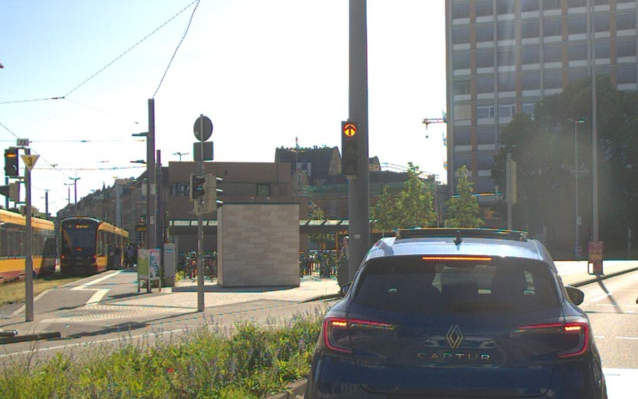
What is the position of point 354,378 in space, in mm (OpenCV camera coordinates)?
(193, 938, 4985)

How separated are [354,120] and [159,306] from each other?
37.5ft

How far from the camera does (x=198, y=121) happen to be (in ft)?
75.2

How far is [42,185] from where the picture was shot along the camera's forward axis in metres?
20.2

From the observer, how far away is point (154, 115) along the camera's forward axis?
3788cm

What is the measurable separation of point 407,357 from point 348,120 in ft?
31.0

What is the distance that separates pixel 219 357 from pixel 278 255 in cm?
2368

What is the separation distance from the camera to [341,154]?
1398cm

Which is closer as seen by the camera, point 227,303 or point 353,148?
point 353,148

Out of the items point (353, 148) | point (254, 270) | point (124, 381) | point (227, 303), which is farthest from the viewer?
point (254, 270)

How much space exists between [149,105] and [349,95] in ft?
80.7

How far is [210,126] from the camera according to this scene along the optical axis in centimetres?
2290

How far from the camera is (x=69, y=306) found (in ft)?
80.1

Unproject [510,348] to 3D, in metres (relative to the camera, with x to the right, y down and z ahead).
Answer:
(1.03, 0.76, 4.80)

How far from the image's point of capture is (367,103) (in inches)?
570

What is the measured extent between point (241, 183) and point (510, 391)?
2602 inches

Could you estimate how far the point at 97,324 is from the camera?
19.4 metres

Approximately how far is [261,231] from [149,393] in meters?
24.8

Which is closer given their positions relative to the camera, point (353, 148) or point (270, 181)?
point (353, 148)

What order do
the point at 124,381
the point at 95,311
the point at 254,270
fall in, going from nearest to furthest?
the point at 124,381
the point at 95,311
the point at 254,270

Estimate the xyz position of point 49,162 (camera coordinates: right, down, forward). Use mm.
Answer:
(-5673, -733, 20055)

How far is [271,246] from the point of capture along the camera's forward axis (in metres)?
32.7

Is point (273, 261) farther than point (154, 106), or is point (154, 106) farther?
point (154, 106)
